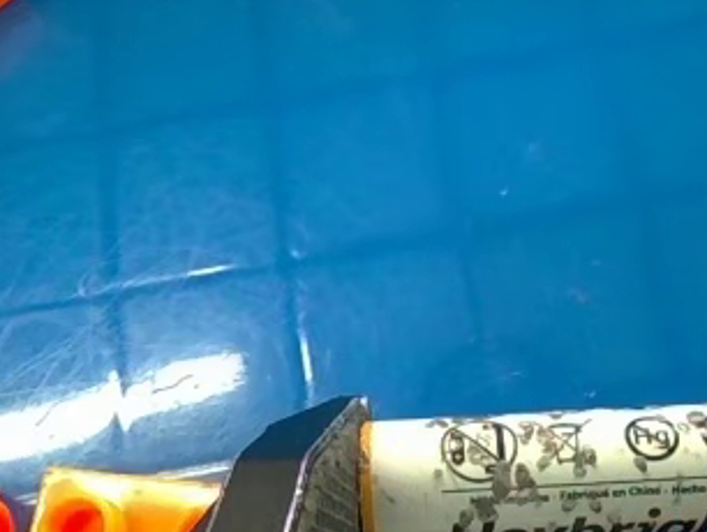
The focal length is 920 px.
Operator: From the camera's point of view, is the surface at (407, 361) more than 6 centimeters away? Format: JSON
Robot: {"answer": true}
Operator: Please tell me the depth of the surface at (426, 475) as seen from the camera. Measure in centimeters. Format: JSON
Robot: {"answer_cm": 9.6}
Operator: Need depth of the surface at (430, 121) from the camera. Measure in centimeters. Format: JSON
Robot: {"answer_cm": 14.5}
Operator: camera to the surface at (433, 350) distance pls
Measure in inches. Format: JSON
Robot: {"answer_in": 5.1}
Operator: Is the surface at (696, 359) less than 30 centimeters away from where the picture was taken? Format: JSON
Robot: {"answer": true}
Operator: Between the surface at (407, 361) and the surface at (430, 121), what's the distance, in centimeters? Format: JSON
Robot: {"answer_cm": 4.0}
